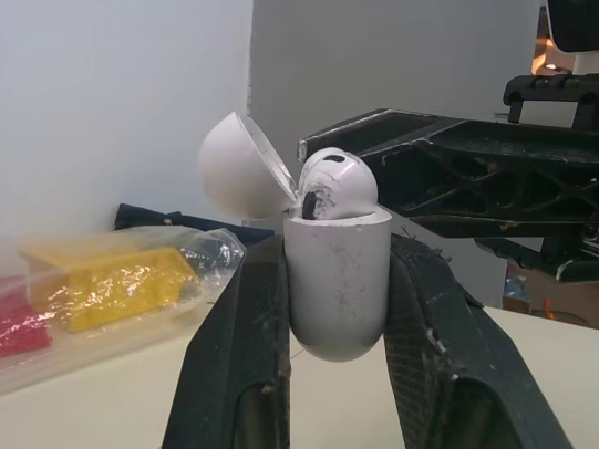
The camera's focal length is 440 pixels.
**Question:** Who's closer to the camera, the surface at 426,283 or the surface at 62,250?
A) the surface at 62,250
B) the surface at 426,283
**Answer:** B) the surface at 426,283

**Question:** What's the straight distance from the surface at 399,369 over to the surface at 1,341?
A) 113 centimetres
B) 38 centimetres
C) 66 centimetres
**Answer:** B) 38 centimetres

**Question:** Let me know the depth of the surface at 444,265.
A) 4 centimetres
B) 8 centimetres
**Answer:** B) 8 centimetres

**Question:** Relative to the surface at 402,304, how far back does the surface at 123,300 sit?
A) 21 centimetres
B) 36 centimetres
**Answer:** B) 36 centimetres

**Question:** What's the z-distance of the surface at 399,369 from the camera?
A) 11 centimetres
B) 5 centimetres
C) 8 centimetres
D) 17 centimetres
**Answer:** C) 8 centimetres

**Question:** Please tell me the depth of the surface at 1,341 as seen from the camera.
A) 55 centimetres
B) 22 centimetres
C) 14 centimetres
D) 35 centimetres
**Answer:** D) 35 centimetres

